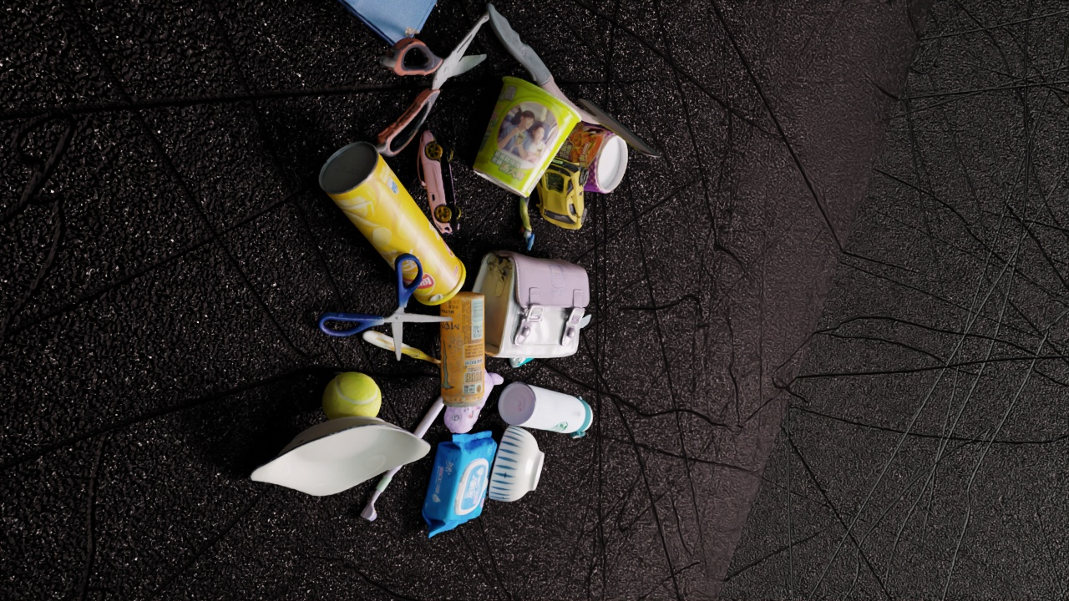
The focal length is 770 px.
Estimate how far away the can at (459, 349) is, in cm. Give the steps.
Edges: (462, 292), (463, 407)
Actual size across the line of sight ~ 15.0 cm
Size in pixels = sqrt((463 - 462)**2 + (407 - 292)**2) = 115 px
Distance from the camera = focal length * actual size / size in pixels = 770 * 15.0 / 115 = 100.4 cm
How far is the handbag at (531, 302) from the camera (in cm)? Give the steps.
Edges: (472, 291), (589, 291)
Actual size across the line of sight ~ 16.8 cm
Size in pixels = 589 - 472 = 117 px
Distance from the camera = focal length * actual size / size in pixels = 770 * 16.8 / 117 = 110.6 cm
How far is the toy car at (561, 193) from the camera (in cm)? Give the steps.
Edges: (561, 158), (562, 228)
Actual size across the line of sight ~ 9.7 cm
Size in pixels = sqrt((562 - 561)**2 + (228 - 158)**2) = 70 px
Distance from the camera = focal length * actual size / size in pixels = 770 * 9.7 / 70 = 106.7 cm
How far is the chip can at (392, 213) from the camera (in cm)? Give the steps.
Edges: (335, 151), (452, 297)
Actual size across the line of sight ~ 20.9 cm
Size in pixels = sqrt((452 - 335)**2 + (297 - 151)**2) = 187 px
Distance from the camera = focal length * actual size / size in pixels = 770 * 20.9 / 187 = 86.1 cm
